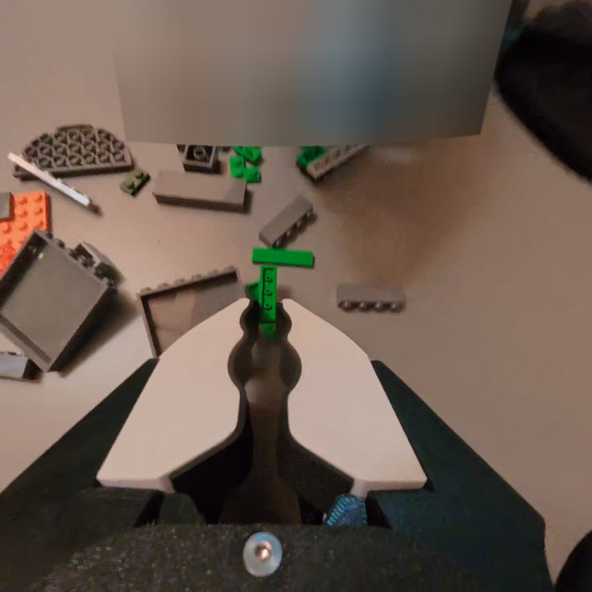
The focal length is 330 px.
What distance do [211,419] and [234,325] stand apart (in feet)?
0.132

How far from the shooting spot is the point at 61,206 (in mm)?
175

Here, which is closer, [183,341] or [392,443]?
[392,443]

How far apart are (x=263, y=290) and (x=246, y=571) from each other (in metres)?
0.114

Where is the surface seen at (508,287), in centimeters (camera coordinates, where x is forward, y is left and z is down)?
(18.6, -11.2, -0.3)

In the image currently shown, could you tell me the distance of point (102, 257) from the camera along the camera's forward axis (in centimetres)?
15.8

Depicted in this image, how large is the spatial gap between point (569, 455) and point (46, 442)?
0.785 feet

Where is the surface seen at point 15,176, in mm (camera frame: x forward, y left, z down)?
(174, 155, -66)

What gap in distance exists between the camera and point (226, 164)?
0.643ft

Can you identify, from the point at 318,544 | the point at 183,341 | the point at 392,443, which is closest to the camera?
the point at 318,544

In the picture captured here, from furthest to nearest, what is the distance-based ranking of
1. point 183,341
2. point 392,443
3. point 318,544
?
1. point 183,341
2. point 392,443
3. point 318,544

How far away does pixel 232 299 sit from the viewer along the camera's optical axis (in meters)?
0.160

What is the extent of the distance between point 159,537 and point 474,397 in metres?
0.158

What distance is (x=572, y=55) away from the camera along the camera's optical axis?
225 mm

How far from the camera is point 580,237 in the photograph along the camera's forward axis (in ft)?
0.665

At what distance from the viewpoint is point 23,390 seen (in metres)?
0.138

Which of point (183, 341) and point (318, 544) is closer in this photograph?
point (318, 544)

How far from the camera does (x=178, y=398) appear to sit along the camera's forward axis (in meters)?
0.076

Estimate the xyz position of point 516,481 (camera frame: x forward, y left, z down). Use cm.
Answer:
(14.9, -9.9, 8.4)

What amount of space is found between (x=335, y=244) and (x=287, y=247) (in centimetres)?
2.6

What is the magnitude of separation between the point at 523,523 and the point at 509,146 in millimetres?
227

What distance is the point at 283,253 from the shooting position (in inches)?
6.92
